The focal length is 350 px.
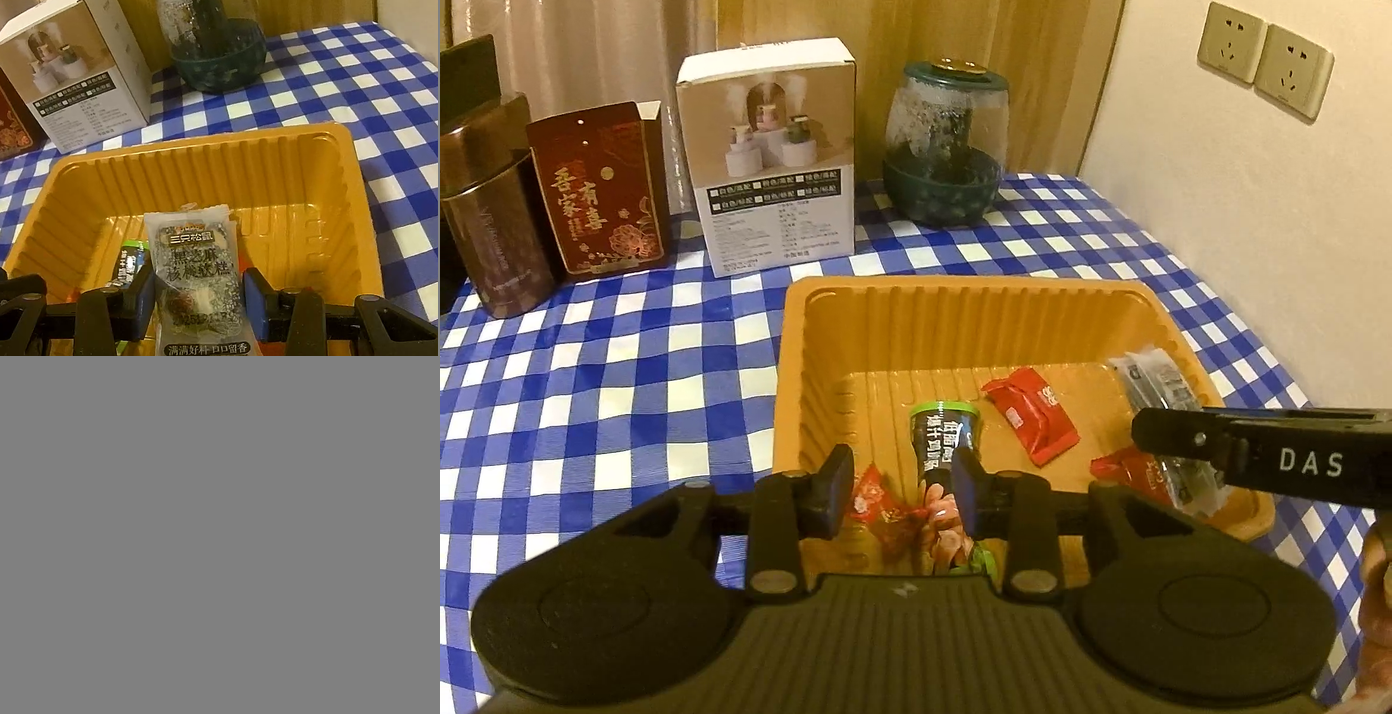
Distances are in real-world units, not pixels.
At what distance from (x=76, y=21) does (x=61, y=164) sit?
0.154 meters

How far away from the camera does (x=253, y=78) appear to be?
0.443m

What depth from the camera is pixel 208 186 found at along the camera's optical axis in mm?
306

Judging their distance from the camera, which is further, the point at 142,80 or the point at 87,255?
the point at 142,80

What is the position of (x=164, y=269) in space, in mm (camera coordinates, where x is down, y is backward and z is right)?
(36, -136, -21)

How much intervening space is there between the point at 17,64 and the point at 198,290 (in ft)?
1.181

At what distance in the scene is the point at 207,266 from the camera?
0.137 metres

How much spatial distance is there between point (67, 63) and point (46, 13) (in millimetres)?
64

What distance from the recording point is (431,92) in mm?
362

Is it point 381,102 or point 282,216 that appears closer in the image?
point 282,216

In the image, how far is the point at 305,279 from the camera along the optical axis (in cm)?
25.2

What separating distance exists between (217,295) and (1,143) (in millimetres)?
468

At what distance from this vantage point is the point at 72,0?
320 mm

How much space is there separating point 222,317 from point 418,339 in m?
0.077

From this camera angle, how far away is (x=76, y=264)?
0.984ft

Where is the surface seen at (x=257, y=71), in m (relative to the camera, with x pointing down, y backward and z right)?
(-0.136, -0.439, 0.050)

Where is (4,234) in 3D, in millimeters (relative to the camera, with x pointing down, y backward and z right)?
(66, -366, -258)

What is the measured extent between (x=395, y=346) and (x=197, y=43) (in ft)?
1.247

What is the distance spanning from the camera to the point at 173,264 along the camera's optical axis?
13.7 cm

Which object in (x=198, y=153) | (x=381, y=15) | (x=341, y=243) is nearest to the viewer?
(x=341, y=243)

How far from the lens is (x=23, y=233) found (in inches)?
10.46

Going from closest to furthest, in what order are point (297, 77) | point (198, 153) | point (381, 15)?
point (198, 153) → point (297, 77) → point (381, 15)

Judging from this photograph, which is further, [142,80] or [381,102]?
[142,80]
